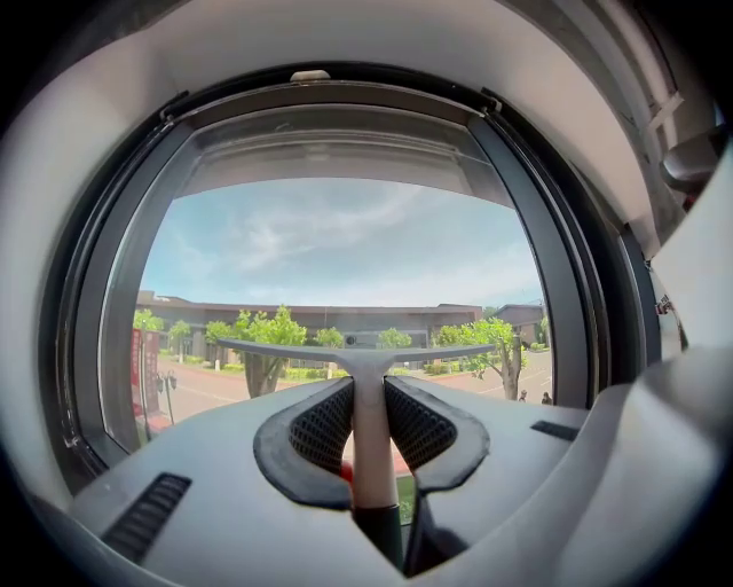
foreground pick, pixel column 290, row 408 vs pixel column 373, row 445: Pixel column 290, row 408
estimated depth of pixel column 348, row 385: 0.09 meters
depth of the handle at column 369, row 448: 0.08 meters
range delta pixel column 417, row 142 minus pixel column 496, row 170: 0.10 meters
